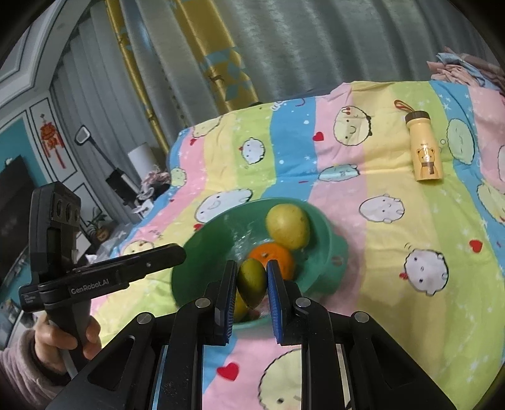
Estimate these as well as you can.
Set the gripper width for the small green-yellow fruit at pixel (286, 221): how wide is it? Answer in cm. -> About 5.4 centimetres.
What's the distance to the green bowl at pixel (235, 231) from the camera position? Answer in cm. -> Roughly 31.8 centimetres from the viewpoint.
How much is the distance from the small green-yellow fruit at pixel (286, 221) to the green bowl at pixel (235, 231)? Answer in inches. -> 4.3 inches or so.
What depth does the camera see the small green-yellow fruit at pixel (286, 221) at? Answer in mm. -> Its depth is about 235 millimetres.
